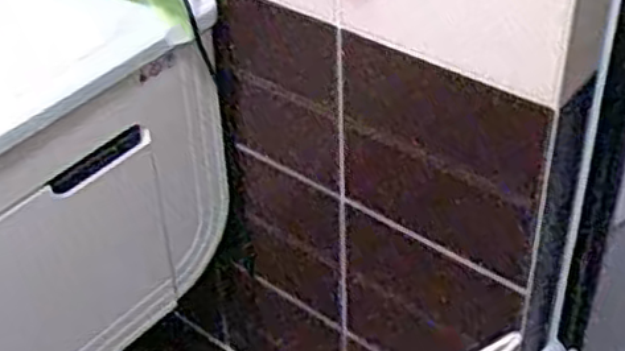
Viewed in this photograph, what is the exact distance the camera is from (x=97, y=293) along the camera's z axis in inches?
57.24

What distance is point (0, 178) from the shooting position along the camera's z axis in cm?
115.5

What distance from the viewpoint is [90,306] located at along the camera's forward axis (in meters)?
1.466

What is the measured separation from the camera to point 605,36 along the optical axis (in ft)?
3.353

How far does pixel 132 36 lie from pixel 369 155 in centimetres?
38.8

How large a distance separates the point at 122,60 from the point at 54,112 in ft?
0.414

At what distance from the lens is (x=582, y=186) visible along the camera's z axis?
1.198 metres

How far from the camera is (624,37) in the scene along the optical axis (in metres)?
1.040

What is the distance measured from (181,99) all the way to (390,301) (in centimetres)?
50.3

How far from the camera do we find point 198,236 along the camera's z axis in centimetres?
147.7

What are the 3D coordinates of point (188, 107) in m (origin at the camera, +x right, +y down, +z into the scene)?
(-0.181, -0.099, 1.295)

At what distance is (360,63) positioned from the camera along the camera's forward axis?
1234 millimetres

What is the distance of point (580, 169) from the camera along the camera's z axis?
3.877 feet

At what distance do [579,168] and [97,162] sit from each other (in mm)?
656

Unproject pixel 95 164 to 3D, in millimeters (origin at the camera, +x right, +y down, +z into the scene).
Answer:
(-310, -16, 1272)

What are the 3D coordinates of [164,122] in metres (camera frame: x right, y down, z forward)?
(-0.215, -0.078, 1.292)
